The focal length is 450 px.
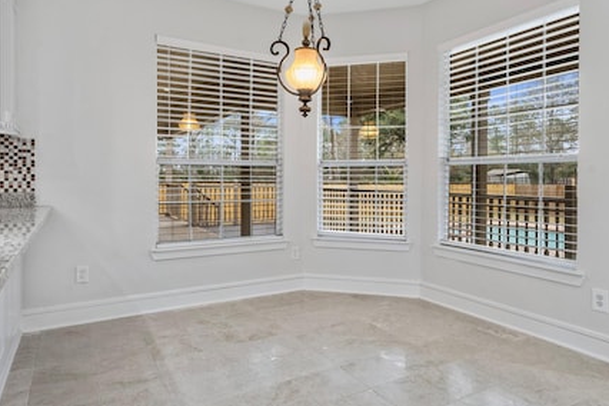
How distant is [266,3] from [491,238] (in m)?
2.86

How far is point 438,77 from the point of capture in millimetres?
3978

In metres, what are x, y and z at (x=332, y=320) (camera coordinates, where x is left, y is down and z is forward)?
(-0.22, 0.91, 3.60)

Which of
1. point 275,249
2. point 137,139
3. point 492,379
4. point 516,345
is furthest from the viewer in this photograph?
point 275,249

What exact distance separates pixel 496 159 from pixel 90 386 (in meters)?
3.13

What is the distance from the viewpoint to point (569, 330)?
3.03 metres

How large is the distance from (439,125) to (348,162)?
928 millimetres

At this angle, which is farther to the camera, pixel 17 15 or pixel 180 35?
pixel 180 35

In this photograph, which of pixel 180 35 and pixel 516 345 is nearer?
pixel 516 345

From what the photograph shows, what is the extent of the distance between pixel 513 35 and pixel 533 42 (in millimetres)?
194

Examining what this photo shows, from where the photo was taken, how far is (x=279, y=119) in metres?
4.38

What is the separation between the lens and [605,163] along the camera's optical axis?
109 inches

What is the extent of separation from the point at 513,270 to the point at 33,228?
3140 mm

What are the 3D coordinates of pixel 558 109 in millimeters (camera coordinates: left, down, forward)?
(-1762, -652, 3038)

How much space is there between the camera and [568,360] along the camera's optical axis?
2840 millimetres

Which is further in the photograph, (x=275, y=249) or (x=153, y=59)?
(x=275, y=249)

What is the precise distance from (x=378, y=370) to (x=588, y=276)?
151 centimetres

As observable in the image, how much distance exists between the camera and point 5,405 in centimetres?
236

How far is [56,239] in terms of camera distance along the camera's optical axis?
3.47m

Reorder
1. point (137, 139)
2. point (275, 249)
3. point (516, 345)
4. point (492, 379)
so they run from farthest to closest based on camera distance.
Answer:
point (275, 249)
point (137, 139)
point (516, 345)
point (492, 379)

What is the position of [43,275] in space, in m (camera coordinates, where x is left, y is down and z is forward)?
(1.94, 0.53, 3.46)

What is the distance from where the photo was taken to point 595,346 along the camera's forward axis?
289cm

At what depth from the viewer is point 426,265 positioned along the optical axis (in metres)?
4.21
